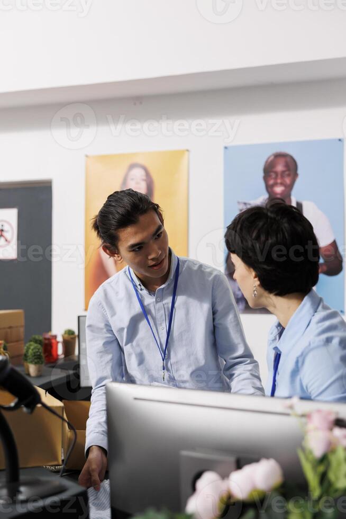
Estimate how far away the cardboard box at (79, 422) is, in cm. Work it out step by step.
Opposite edges: (76, 401), (76, 471)
Physical size ≈ 20.0 cm
Apparent size = 471 − 401 = 70 px
Focal length ≈ 490 px
Depth = focal length × physical size / apparent size = 490 × 20.0 / 70 = 140.0 cm
